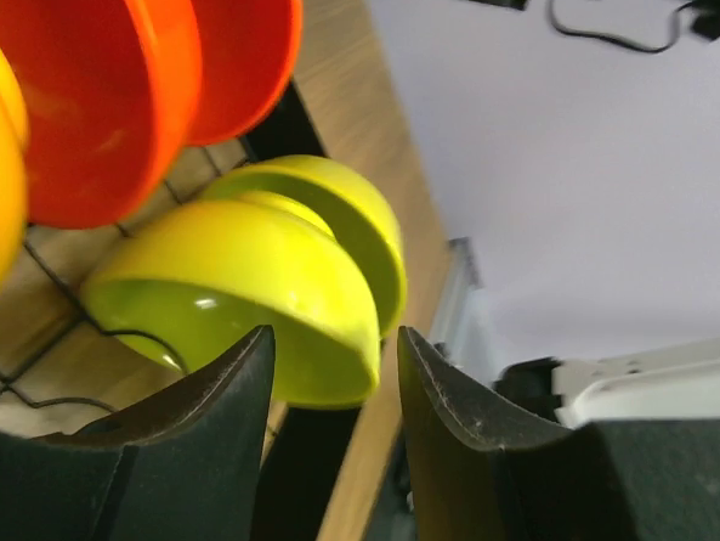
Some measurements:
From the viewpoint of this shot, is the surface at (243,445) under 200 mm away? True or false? True
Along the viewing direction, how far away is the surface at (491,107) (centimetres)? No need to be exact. 61
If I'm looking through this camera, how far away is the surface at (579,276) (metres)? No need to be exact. 0.70
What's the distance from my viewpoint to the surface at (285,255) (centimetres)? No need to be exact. 16
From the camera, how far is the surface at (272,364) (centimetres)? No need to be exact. 14
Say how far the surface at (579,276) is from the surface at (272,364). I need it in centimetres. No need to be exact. 67
